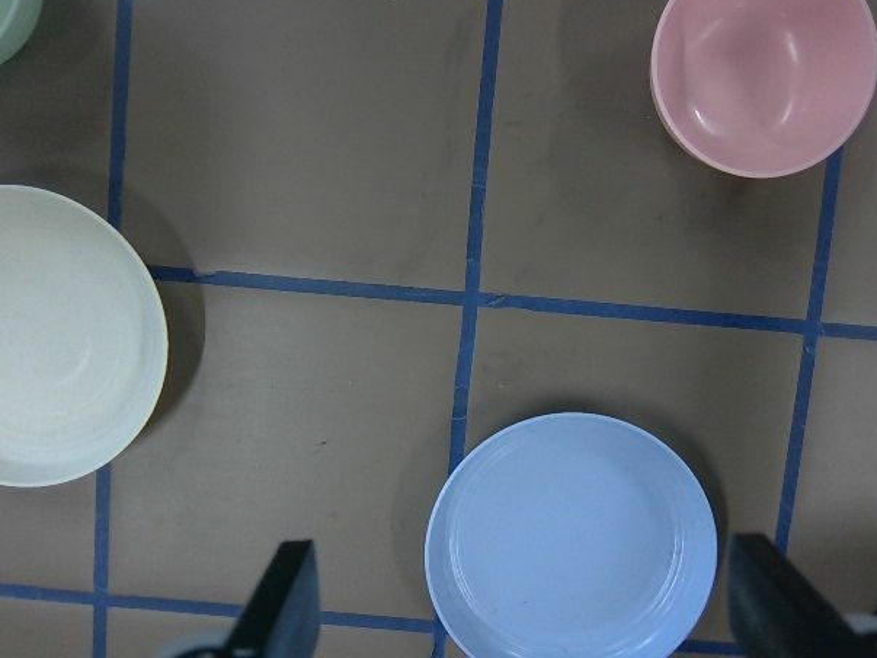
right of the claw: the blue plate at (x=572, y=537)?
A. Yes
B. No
A. Yes
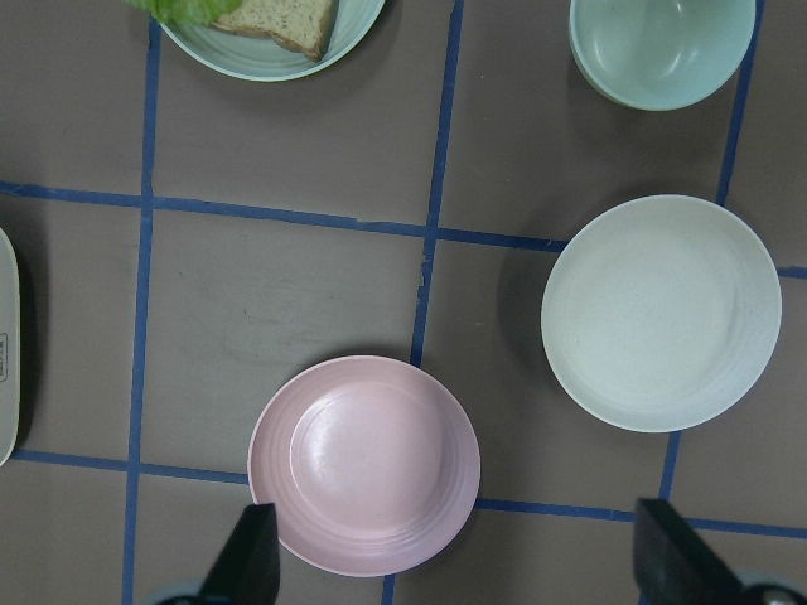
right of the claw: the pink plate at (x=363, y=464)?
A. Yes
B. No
B. No
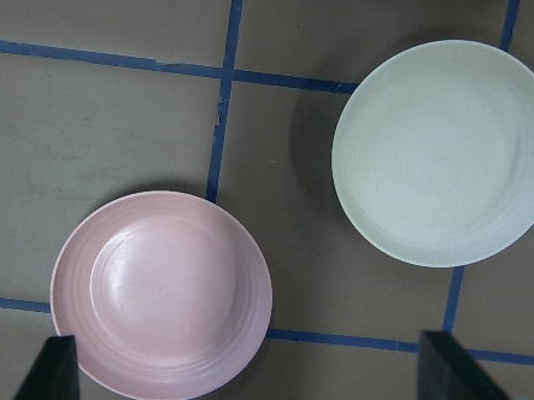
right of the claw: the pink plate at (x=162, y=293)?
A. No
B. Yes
A. No
